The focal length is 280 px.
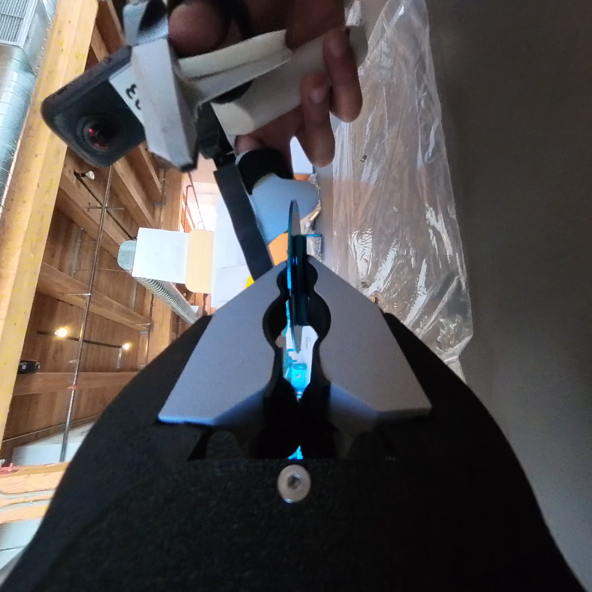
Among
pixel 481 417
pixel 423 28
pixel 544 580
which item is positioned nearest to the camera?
pixel 544 580

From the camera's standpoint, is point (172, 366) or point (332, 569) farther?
point (172, 366)

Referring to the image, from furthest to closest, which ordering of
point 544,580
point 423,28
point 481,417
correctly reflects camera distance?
point 423,28 → point 481,417 → point 544,580

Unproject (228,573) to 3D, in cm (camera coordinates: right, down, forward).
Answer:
(-0.9, 3.9, 4.2)

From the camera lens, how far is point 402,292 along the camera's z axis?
0.182m

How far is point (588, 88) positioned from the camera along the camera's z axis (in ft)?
0.266

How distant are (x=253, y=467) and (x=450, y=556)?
3.3 centimetres

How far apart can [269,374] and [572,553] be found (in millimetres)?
111

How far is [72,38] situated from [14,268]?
2.685 m

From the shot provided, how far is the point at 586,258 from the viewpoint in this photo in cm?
8.3

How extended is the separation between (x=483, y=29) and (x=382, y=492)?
0.178 m

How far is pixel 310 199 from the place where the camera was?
0.614 feet

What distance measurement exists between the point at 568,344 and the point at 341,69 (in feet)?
0.563

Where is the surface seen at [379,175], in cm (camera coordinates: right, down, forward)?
(6.5, -9.4, 21.3)

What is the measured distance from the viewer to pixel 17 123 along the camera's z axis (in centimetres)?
239.9

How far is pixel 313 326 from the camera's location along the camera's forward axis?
11.1cm

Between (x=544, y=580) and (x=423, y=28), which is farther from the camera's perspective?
(x=423, y=28)

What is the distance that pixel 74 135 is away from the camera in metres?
0.177

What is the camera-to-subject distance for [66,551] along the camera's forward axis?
0.047m

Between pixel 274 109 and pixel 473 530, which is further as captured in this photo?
pixel 274 109

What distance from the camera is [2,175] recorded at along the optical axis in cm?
227.0

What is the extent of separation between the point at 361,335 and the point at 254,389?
0.119 ft

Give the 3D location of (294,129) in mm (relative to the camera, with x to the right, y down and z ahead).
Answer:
(-1, -117, 194)
